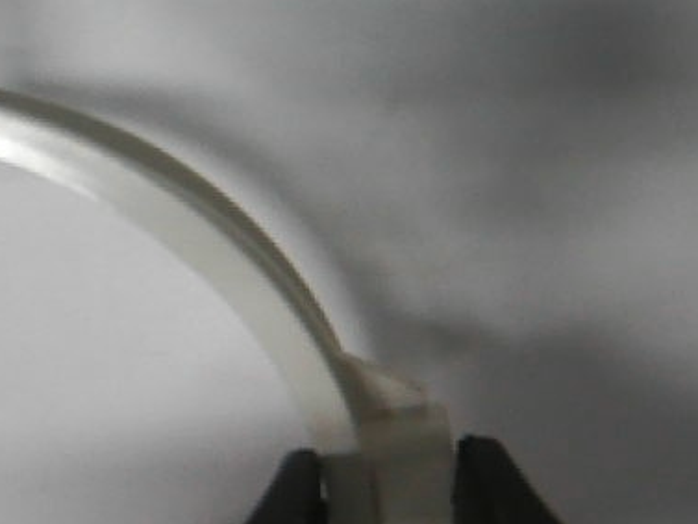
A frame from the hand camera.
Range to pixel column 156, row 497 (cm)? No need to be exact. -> Its depth is about 16 centimeters.
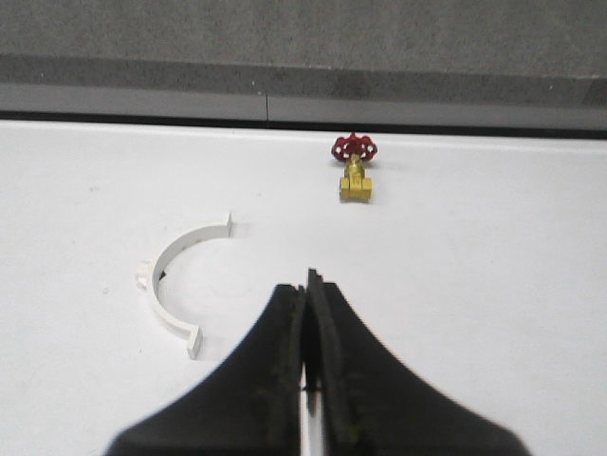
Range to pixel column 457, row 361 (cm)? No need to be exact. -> Its depth is about 39 centimeters.
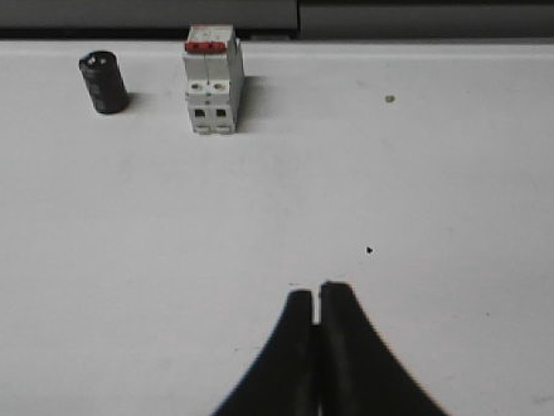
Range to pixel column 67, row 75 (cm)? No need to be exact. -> Its depth is about 58 centimeters.
